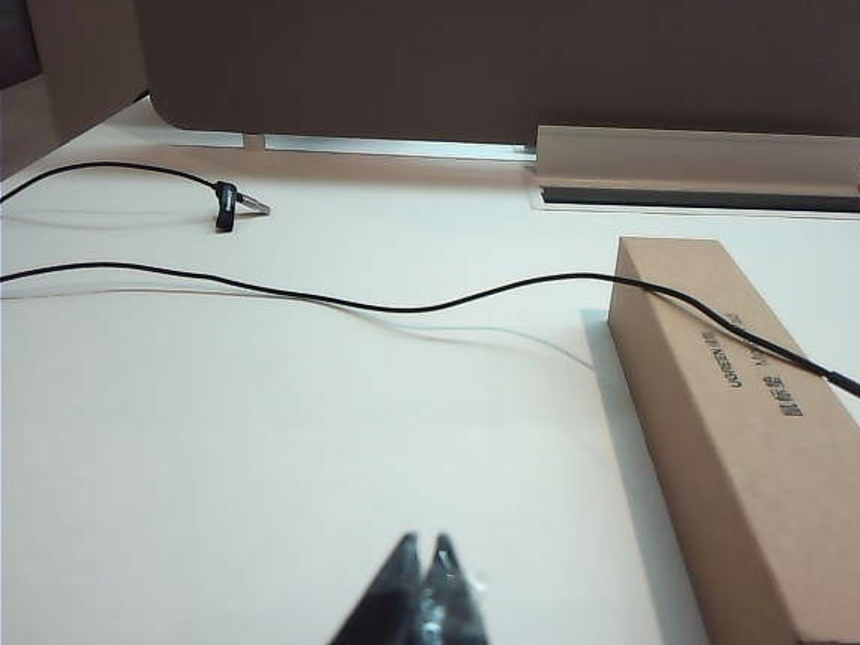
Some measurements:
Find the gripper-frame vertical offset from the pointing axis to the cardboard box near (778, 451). Move 10.4 centimetres down.
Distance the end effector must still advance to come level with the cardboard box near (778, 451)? Something like 13.7 centimetres.
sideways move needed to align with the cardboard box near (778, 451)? Maybe 11.9 centimetres right.
